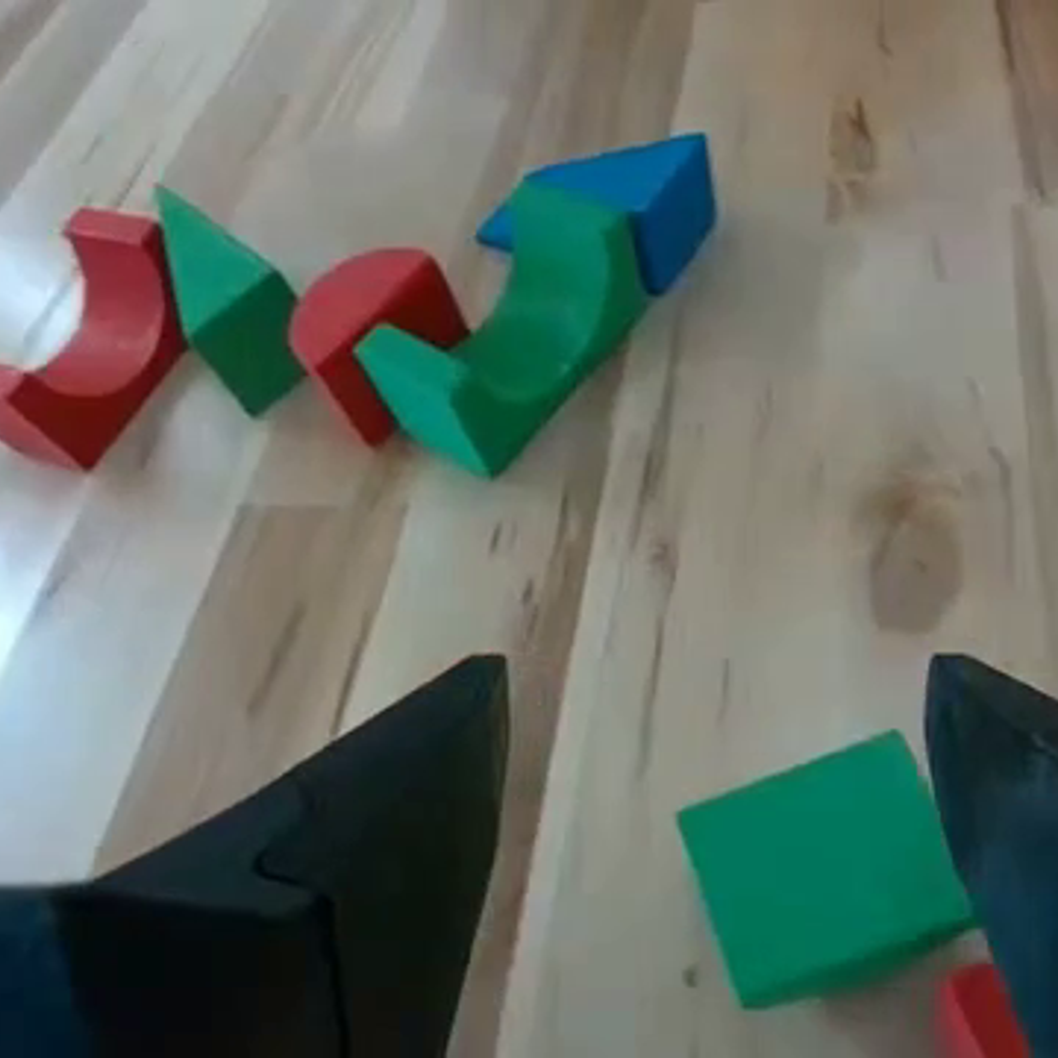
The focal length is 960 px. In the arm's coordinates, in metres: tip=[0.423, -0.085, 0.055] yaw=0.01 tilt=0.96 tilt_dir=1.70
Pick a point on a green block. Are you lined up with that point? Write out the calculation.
Green block: pixel (833, 894)
Going straight down, the gripper lands at: (759, 819)
Error right in the picture ≈ 0.009 m
Error up in the picture ≈ -0.011 m
Picture right, in the arm's axes = (cos(yaw), sin(yaw)) = (cos(0.01), sin(0.01)) = (1.000, 0.010)
Picture up, in the arm's axes = (-sin(yaw), cos(yaw)) = (-0.010, 1.000)
Move = error right * picture right + error up * picture up = 0.009 * (1.000, 0.010) + (-0.011) * (-0.010, 1.000) = (0.009, -0.011) m
Target = tip + move = (0.423, -0.085) + (0.009, -0.011) = (0.432, -0.096) m
Length of the move = sqrt(0.009^2 + (-0.011)^2) = 0.014 m
Lined up (within 0.02 m)? 0.014 < 0.02, so yes
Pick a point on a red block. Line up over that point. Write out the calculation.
Red block: pixel (57, 409)
Going straight down, the gripper lands at: (759, 819)
Error right in the picture ≈ -0.159 m
Error up in the picture ≈ 0.107 m
Picture right, in the arm's axes = (cos(yaw), sin(yaw)) = (cos(0.01), sin(0.01)) = (1.000, 0.010)
Picture up, in the arm's axes = (-sin(yaw), cos(yaw)) = (-0.010, 1.000)
Move = error right * picture right + error up * picture up = -0.159 * (1.000, 0.010) + 0.107 * (-0.010, 1.000) = (-0.160, 0.105) m
Target = tip + move = (0.423, -0.085) + (-0.160, 0.105) = (0.263, 0.020) m
Length of the move = sqrt((-0.160)^2 + 0.105^2) = 0.191 m
Lined up before the move (within 0.02 m)? 0.191 >= 0.02, so no
